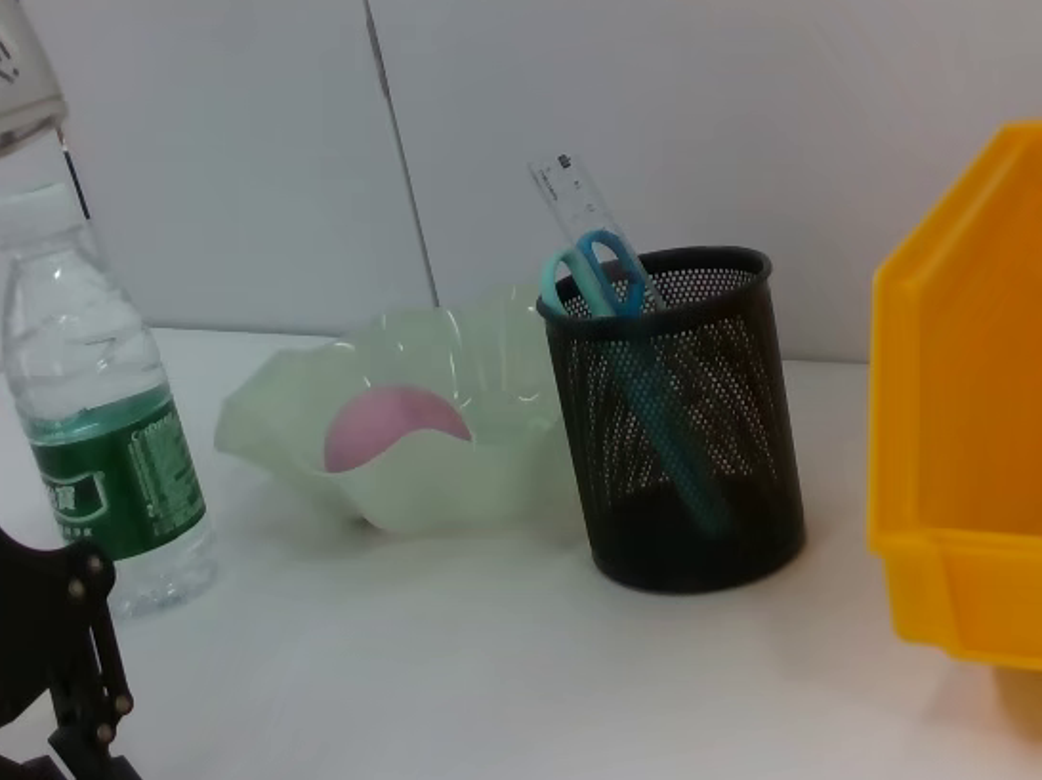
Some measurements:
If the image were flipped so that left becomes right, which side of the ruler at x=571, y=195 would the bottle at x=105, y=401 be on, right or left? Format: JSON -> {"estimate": "right"}
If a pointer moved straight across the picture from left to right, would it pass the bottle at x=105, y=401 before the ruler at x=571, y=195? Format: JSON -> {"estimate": "yes"}
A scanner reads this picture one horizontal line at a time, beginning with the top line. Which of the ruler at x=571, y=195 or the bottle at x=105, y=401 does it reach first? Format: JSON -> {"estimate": "the ruler"}
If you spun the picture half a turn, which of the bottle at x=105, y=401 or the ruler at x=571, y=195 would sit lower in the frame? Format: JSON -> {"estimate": "the ruler"}
